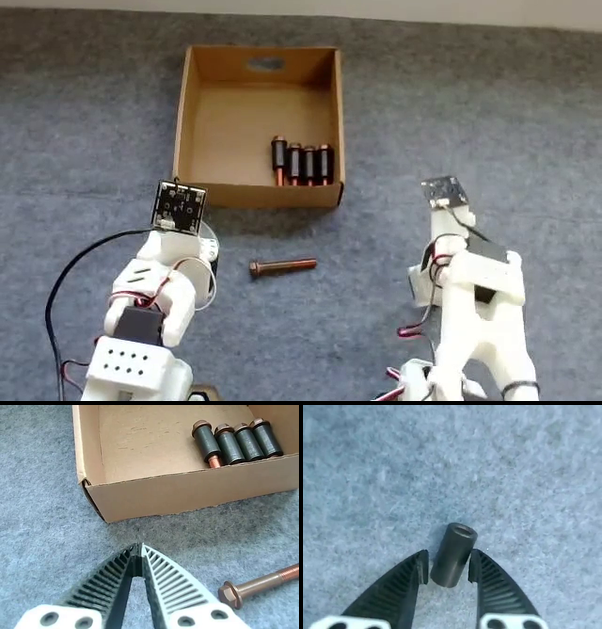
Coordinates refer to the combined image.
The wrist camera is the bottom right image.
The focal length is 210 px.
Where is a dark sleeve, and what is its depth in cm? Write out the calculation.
Position in the image: (453, 554)
Opposite edges: (440, 585), (464, 525)
Apparent size = sqrt((464 - 440)^2 + (585 - 525)^2) = 65 px
Actual size ≈ 3.6 cm
Distance = focal length * actual size / apparent size = 210 * 3.6 / 65 = 11.6 cm
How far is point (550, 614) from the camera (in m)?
0.151
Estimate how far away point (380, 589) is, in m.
0.092
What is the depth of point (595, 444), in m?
0.116
